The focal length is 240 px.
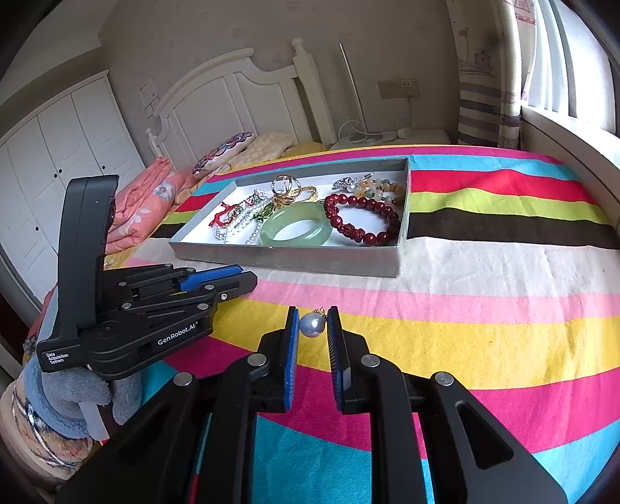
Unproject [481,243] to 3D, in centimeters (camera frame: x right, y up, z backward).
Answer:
(15.0, 1.1, -17.2)

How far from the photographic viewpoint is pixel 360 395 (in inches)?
2.50

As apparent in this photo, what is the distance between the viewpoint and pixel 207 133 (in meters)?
1.323

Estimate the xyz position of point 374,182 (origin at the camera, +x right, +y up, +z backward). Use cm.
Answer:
(8.1, 9.4, -28.9)

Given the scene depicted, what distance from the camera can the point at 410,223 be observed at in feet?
0.721

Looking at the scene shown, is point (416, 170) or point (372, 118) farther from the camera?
point (372, 118)

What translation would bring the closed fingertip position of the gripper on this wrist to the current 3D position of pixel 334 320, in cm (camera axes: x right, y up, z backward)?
(0.9, 0.7, 2.3)

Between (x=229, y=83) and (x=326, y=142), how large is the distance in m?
0.672

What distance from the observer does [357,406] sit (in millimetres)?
62

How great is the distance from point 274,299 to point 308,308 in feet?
0.110

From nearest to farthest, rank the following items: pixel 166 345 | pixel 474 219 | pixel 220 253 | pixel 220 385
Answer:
1. pixel 220 385
2. pixel 166 345
3. pixel 474 219
4. pixel 220 253

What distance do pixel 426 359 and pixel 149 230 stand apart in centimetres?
125.4

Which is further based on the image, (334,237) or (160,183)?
(160,183)

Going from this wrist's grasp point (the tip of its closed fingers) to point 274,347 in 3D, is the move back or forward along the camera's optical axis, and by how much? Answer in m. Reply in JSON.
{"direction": "back", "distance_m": 0.042}

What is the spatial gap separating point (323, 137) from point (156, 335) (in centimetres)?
118.4

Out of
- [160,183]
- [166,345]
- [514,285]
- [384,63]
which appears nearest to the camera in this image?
[166,345]

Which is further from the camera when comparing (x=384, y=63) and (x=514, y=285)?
(x=384, y=63)

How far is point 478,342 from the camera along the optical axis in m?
0.117

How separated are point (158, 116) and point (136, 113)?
402 millimetres

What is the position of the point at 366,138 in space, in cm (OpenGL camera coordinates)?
(23.7, 50.5, -92.3)

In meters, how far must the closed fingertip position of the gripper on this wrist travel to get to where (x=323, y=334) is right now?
0.037

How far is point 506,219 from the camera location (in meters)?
0.181

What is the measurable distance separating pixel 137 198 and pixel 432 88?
1490 mm

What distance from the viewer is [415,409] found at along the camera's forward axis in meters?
0.063

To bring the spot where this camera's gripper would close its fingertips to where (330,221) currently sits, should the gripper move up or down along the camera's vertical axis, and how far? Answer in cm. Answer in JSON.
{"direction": "up", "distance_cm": 6.8}

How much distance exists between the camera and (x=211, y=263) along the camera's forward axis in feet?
0.895

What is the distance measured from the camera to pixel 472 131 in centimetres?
56.3
